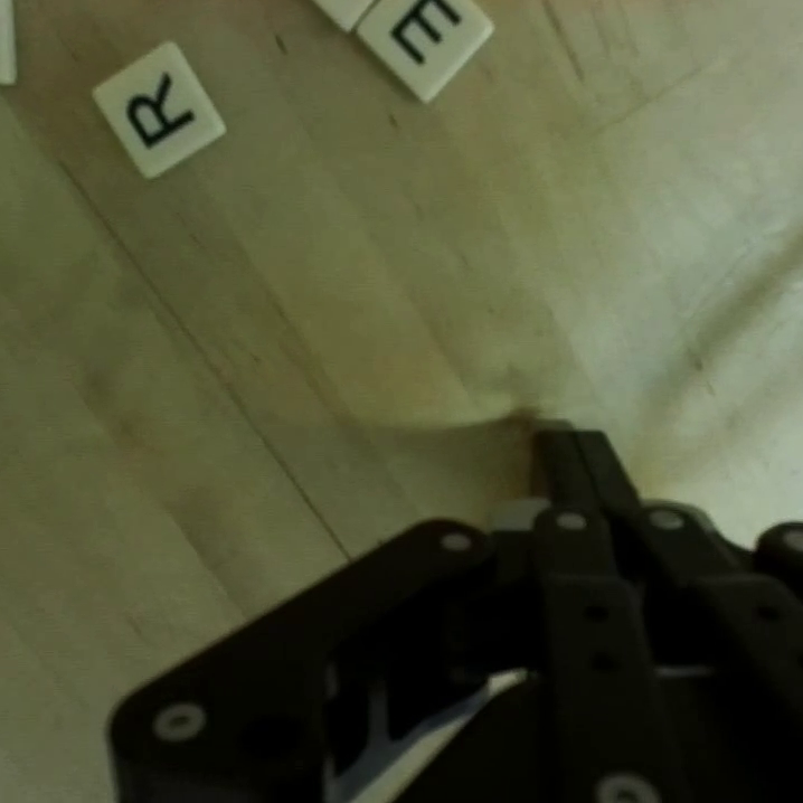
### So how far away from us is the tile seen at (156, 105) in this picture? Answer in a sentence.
I'd say 15.4 cm.

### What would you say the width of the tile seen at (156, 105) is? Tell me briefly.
Maybe 1.9 cm.

